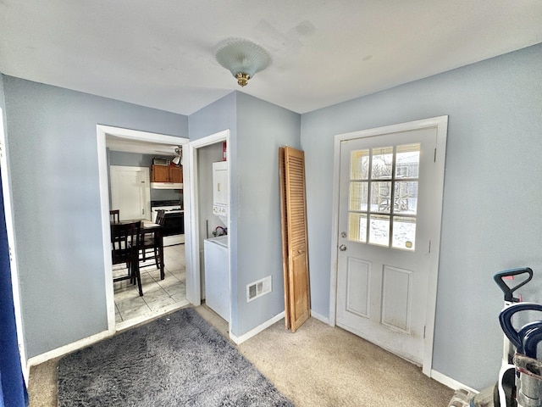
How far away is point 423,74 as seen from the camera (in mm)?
1665

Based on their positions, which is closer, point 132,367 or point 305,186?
point 132,367

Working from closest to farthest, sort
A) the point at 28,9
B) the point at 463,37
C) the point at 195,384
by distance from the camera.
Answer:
the point at 28,9, the point at 463,37, the point at 195,384

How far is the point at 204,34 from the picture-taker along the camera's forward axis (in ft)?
4.04

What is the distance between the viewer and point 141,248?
10.9 feet

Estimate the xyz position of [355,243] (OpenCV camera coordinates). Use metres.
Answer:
(0.84, 0.40, 2.22)

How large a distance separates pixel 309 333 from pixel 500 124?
2.32 meters

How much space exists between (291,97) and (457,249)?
6.06ft

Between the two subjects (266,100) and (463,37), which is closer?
(463,37)

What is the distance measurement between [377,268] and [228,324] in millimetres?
1681

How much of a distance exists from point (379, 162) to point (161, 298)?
3.13 m

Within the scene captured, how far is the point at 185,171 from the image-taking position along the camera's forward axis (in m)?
2.78

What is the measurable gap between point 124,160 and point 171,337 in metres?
4.43

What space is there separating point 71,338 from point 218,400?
1545 mm

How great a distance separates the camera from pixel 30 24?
1142 mm

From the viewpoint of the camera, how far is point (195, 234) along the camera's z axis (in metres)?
2.78

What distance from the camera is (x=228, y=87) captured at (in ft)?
6.29

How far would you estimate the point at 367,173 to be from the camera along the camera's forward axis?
2.11 metres

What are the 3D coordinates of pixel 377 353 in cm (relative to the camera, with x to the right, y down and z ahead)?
(97, 136, 202)

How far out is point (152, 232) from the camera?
3705 mm

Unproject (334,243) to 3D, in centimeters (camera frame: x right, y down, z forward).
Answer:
(68, 43, 235)

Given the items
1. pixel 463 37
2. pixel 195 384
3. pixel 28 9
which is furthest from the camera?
pixel 195 384

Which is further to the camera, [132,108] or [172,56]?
[132,108]
